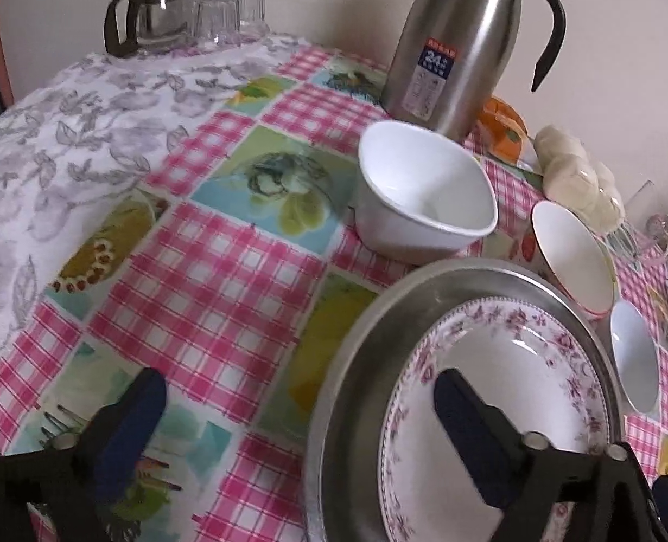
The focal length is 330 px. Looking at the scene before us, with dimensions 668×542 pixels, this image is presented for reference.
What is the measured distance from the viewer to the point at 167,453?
0.146 metres

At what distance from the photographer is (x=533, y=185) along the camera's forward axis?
0.379 metres

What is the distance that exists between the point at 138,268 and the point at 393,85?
0.336m

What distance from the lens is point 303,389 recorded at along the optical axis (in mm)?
187

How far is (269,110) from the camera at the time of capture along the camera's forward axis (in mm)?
318

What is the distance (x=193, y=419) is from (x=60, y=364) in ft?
0.316

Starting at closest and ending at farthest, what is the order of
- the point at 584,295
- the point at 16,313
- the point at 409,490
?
the point at 409,490, the point at 16,313, the point at 584,295

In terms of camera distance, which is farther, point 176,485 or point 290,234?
point 290,234

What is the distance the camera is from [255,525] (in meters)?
0.136

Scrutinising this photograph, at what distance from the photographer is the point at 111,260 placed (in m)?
0.196

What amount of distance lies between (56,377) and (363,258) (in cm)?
23.0

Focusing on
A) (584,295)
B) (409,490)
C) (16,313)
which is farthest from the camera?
(584,295)

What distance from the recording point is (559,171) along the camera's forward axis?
1.094 feet

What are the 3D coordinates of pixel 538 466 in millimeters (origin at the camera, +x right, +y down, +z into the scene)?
(52, 47, 60)

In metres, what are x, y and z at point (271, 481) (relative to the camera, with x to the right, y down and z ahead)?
(-0.032, 0.115, 0.154)

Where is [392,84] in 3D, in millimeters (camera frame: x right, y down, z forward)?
(74, -222, 351)

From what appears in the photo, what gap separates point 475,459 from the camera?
0.080 metres

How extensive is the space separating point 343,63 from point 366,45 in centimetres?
8.7

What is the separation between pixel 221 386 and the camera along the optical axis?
0.175 metres

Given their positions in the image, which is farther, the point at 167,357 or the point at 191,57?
the point at 191,57

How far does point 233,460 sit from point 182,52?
498 millimetres

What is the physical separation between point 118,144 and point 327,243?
0.223 m

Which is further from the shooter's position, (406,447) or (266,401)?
(266,401)
